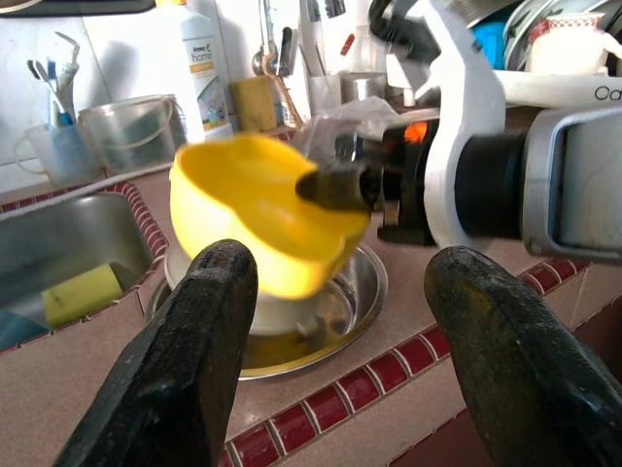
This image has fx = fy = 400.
1. How far off is point [139, 203] from whoever took this picture?
46.7 centimeters.
2. what is distance of the steel dish at [329, 312] to the camera
25.5 centimeters.
3. Point [385, 401] from the steel dish at [329, 312], distance?
6.5 centimeters.
4. Which is the far one, point [385, 401] or point [409, 273]?
Point [409, 273].
5. What's the range from the camera to point [81, 299]?
53.1 centimeters.
6. Between point [139, 203] and point [409, 273], what's the distance?
33.9 centimeters.
7. Estimate the distance that separates point [502, 175] and point [426, 322].
12.1 centimeters.
8. Need the camera-distance difference: point [426, 322] minus point [502, 175].
9.3 centimeters.
